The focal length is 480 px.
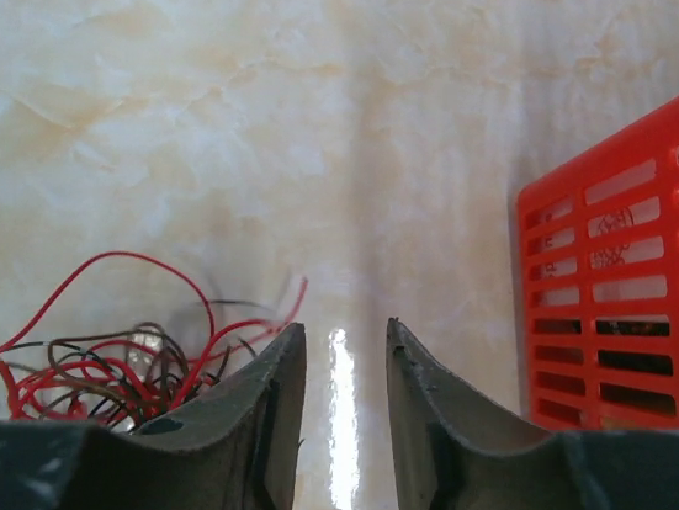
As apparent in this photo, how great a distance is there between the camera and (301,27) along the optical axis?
0.26 metres

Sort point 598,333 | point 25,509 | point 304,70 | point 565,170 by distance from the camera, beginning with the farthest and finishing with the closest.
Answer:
point 304,70, point 565,170, point 598,333, point 25,509

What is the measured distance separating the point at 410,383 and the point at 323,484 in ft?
0.58

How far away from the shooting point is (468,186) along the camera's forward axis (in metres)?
0.28

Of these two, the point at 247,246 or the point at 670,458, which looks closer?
the point at 670,458

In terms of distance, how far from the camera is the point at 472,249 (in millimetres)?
277

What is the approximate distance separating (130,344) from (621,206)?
0.23 m

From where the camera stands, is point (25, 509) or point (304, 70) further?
point (304, 70)

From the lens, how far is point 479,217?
28.0 cm

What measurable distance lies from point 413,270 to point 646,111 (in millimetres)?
208

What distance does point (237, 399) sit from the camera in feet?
0.28

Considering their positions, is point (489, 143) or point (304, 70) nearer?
point (304, 70)

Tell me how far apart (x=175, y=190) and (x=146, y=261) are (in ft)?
0.12

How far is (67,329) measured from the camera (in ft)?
0.72

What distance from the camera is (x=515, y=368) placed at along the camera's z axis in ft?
0.91

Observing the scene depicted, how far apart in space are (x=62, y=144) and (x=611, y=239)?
249 millimetres

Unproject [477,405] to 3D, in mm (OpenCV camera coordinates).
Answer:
(24, 26, 83)

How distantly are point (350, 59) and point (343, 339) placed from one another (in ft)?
0.50

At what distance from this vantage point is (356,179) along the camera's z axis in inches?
10.33

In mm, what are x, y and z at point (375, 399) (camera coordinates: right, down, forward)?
(19, 77, 254)

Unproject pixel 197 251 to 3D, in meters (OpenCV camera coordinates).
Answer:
(-0.069, -0.001, 0.238)

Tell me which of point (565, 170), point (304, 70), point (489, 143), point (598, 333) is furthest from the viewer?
point (489, 143)

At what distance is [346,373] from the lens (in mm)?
251
